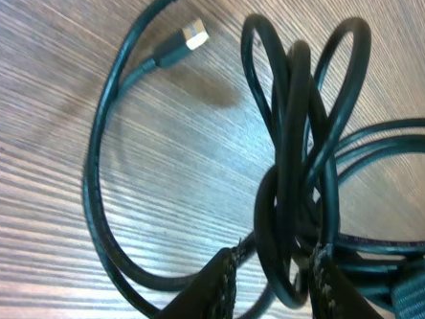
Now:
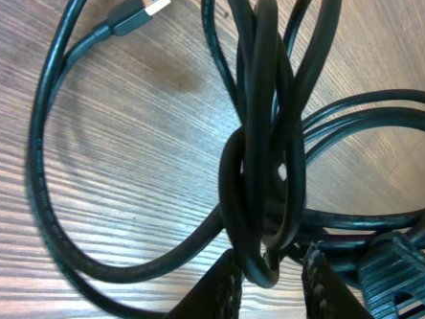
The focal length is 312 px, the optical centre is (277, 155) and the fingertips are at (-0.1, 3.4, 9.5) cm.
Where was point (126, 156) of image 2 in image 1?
[161, 174]
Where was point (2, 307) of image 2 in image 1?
[42, 315]
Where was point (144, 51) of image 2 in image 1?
[183, 78]
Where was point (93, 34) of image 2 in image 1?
[141, 67]
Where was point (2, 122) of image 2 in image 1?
[57, 143]
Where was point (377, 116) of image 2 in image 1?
[405, 143]
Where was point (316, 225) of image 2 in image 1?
[349, 249]
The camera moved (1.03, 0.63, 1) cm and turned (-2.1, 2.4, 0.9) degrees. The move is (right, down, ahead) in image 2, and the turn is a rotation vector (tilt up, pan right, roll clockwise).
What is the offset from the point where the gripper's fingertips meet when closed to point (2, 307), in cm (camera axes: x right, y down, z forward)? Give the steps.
Same point in image 1: (42, 315)
Lens distortion: small
Without the rotation = (42, 315) rotated by (2.1, -2.4, -0.9) degrees = (28, 310)
Parallax in x = 28 - 2 = 26 px
Pixels from centre = 28 - 277 = -249 px
Depth = (focal length × move right - pixels from centre × move ahead) / parallax = (312 × 1.03 - (-249) × 1) / 26 = (321.36 - (-249)) / 26 = 570.36 / 26 = 21.9 cm
Right of the camera ≈ -19.6 cm
Down from the camera ≈ 10.9 cm
From the fingertips = (right, down, depth) - fingertips = (-19.6, 10.9, 21.9) - (-0.1, 3.4, 9.5) = (-19.5, 7.5, 12.4) cm
Is that point where the fingertips would close? no
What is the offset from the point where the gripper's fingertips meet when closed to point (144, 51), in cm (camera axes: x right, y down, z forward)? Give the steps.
Same point in image 1: (183, 78)
Lens distortion: small, but the parallax is too slight for a reliable depth
Depth ≈ 18.1 cm
Right of the camera = (x - centre x) × depth / focal length = (144 - 277) × 18.1 / 312 = -7.7 cm
Down from the camera = (y - centre y) × depth / focal length = (51 - 155) × 18.1 / 312 = -6.0 cm
From the fingertips = (right, down, depth) - fingertips = (-7.7, -6.0, 18.1) - (-0.1, 3.4, 9.5) = (-7.6, -9.4, 8.6) cm
Is that point where the fingertips would close? no
